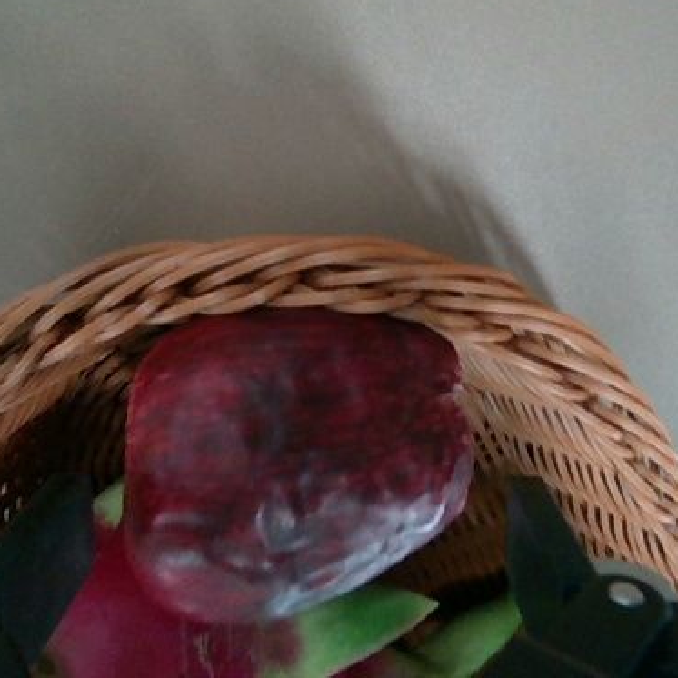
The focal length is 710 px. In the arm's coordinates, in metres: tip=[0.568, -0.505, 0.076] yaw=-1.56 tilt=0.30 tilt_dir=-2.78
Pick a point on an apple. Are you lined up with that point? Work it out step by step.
Apple: pixel (295, 455)
Where the gripper would land: (299, 515)
Gap right in the image: about -0.001 m
Gap up in the image: about 0.022 m
Image right, in the arm's axes = (cos(yaw), sin(yaw)) = (cos(-1.56), sin(-1.56)) = (0.011, -1.000)
Image up, in the arm's axes = (-sin(yaw), cos(yaw)) = (1.000, 0.011)
Move = gap right * image right + gap up * image up = -0.001 * (0.011, -1.000) + 0.022 * (1.000, 0.011) = (0.022, 0.001) m
New position = tip + move = (0.568, -0.505) + (0.022, 0.001) = (0.590, -0.504) m
Length of the move = sqrt(0.022^2 + 0.001^2) = 0.022 m
Lined up (within 0.02 m)? 0.022 >= 0.02, so no
